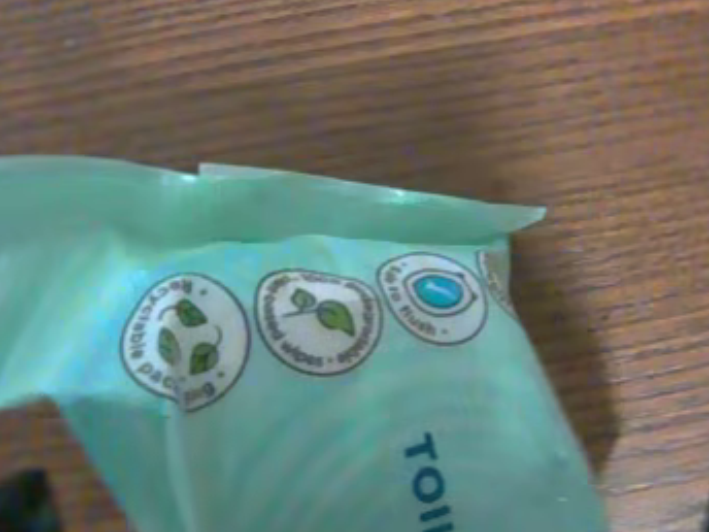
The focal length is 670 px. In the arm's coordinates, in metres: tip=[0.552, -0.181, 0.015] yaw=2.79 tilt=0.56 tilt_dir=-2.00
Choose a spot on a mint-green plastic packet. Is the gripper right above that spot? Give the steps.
Mint-green plastic packet: at (359, 450)
Spot straight below the gripper: (382, 505)
Offset right in the picture ≈ -0.004 m
Offset up in the picture ≈ 0.010 m
Picture right, in the arm's axes = (cos(yaw), sin(yaw)) = (cos(2.79), sin(2.79)) = (-0.939, 0.344)
Picture up, in the arm's axes = (-sin(yaw), cos(yaw)) = (-0.344, -0.939)
Move = offset right × picture right + offset up × picture up = -0.004 × (-0.939, 0.344) + 0.010 × (-0.344, -0.939) = (0.000, -0.011) m
Target = tip + move = (0.552, -0.181) + (0.000, -0.011) = (0.552, -0.192) m
Length of the move = √(0.000² + (-0.011)²) = 0.011 m
Lined up (within 0.02 m)? 0.011 < 0.02, so yes
